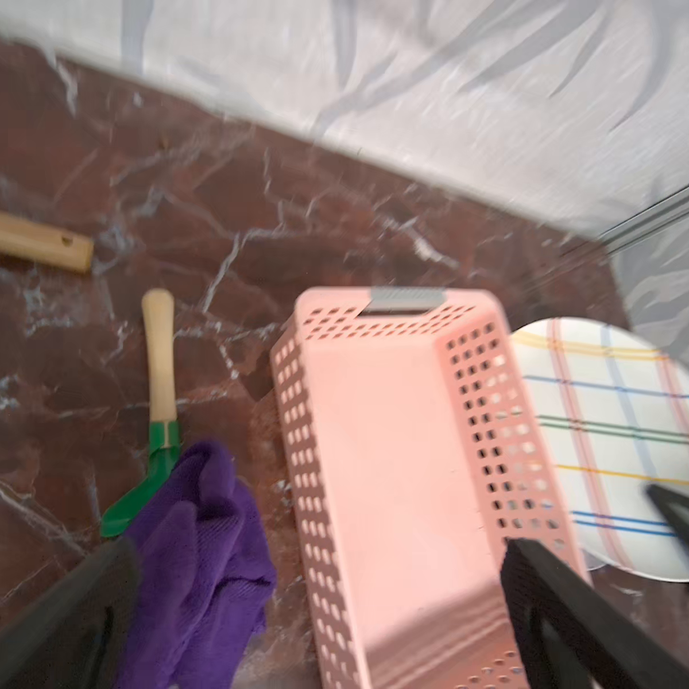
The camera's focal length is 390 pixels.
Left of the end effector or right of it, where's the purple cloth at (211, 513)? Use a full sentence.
In the photo, the purple cloth at (211, 513) is found to the left of the gripper.

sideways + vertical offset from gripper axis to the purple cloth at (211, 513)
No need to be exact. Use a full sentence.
The alignment correction needed for the purple cloth at (211, 513) in the gripper's frame is 6 centimetres to the left and 9 centimetres down.

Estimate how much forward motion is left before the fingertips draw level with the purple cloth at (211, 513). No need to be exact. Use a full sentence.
The approach depth from the fingertips to the purple cloth at (211, 513) is about 9 centimetres.

